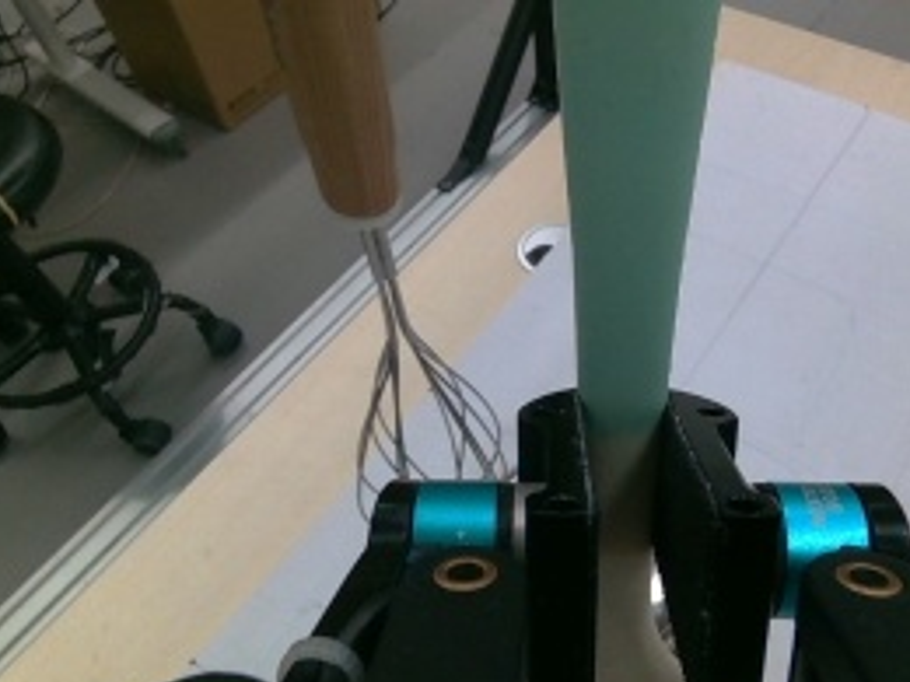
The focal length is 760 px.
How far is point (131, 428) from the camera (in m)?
1.13
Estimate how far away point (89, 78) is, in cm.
155.8
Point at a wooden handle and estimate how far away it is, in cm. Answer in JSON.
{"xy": [351, 113], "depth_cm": 13.3}
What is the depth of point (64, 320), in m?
1.14
